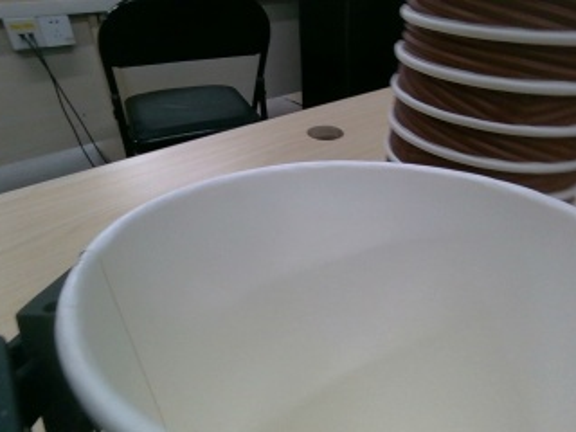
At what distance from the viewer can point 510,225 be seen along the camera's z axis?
3.39 inches

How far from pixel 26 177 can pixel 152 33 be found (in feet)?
2.43

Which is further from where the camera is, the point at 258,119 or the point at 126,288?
the point at 258,119

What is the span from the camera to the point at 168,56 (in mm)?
1025

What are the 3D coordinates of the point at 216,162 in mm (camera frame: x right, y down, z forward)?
(-83, -62, 460)

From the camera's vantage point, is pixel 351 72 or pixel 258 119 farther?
pixel 351 72

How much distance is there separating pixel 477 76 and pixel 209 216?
107 millimetres

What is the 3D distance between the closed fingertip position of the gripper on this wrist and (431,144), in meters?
0.07

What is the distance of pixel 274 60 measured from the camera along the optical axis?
1789 mm

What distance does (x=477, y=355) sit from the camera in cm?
9.3

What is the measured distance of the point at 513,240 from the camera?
85 millimetres

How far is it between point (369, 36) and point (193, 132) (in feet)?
2.62

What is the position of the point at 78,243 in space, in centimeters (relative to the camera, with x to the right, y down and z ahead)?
(-18.0, 2.4, 33.8)

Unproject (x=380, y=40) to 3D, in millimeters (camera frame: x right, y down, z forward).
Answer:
(353, -668, 1473)

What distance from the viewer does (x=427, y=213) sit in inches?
3.89

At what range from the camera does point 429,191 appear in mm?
99

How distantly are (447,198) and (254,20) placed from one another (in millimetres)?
1074

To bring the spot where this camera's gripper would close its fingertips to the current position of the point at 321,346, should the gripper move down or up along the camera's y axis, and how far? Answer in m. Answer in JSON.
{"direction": "down", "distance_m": 0.029}

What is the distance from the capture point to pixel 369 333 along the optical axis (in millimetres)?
108

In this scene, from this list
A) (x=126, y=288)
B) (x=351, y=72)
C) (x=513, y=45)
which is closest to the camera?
(x=126, y=288)

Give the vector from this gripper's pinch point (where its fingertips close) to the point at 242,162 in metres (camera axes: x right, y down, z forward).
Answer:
(-0.066, -0.070, 0.346)

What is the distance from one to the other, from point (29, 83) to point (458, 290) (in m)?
1.54

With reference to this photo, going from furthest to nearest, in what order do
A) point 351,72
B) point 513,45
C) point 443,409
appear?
point 351,72, point 513,45, point 443,409

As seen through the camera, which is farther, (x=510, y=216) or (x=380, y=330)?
(x=380, y=330)

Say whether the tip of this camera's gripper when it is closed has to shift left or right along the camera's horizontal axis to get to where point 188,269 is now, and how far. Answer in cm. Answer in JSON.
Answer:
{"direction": "left", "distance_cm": 3.5}

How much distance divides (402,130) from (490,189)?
0.270 ft

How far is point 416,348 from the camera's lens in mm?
103
